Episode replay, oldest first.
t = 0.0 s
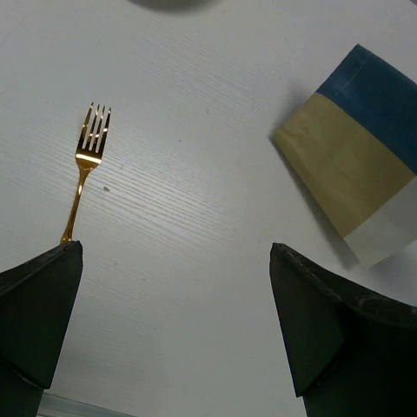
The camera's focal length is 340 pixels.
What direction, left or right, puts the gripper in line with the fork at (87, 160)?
left
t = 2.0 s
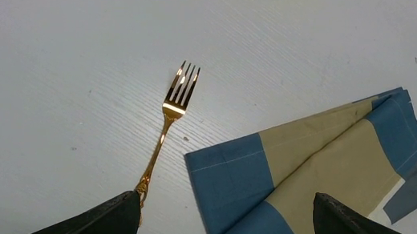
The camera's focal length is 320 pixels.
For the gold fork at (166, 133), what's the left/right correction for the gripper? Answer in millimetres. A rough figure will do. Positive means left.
+76
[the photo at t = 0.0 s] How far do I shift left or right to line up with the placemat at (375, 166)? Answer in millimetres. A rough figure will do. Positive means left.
-214
